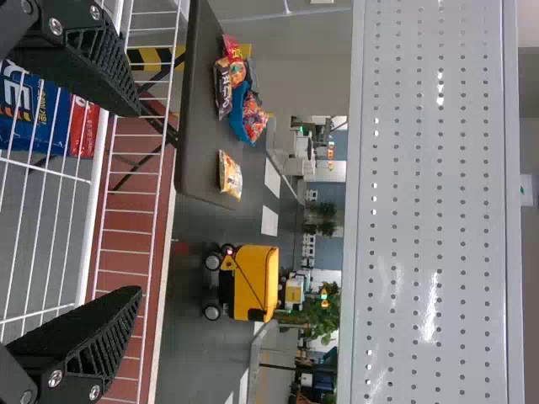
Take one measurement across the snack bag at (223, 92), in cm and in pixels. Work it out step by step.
Physical span ≈ 23.5 cm
Endpoints: (221, 59), (225, 115)
Span in the image = sqrt((225 - 221)^2 + (115 - 59)^2) = 56 px
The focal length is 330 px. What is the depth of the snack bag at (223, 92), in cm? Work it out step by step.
Distance = focal length * physical span / span in the image = 330 * 23.5 / 56 = 138.5 cm
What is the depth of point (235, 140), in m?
1.690
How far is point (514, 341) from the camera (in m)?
0.343
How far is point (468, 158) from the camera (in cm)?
37.3
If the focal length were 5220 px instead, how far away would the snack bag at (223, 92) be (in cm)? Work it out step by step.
Distance = focal length * physical span / span in the image = 5220 * 23.5 / 56 = 2190.5 cm
